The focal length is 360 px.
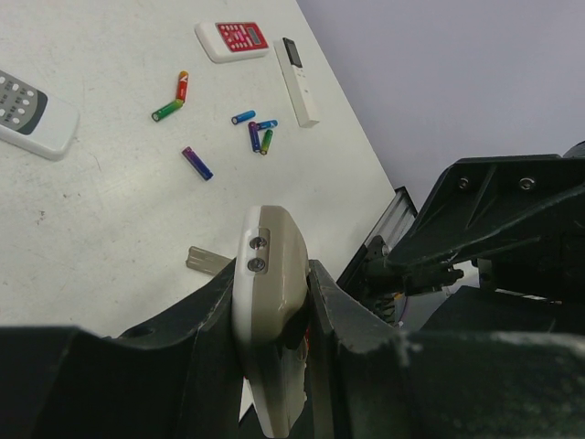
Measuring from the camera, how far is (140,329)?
76mm

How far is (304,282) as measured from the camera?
0.112m

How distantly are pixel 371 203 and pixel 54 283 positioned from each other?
0.553 metres

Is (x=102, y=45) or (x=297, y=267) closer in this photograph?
(x=297, y=267)

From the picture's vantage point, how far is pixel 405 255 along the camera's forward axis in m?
0.156

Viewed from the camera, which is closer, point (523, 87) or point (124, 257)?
point (124, 257)

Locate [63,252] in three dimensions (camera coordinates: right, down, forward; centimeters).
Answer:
(-18.5, 2.4, 29.1)

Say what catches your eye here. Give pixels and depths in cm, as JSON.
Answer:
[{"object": "tan-backed plastic remote control", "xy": [270, 247], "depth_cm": 10.6}]

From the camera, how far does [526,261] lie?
193mm

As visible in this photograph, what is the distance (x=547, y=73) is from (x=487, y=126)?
12.0cm

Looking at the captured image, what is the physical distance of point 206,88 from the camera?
18.22 inches

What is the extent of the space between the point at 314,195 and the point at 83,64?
347mm

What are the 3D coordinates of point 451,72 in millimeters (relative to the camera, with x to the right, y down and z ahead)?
(299, -281, 665)

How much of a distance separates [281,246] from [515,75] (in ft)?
2.291

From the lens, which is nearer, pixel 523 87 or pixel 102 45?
pixel 102 45

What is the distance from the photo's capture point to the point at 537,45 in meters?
0.587

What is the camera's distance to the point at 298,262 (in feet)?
0.366

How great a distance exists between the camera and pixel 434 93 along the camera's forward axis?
696mm
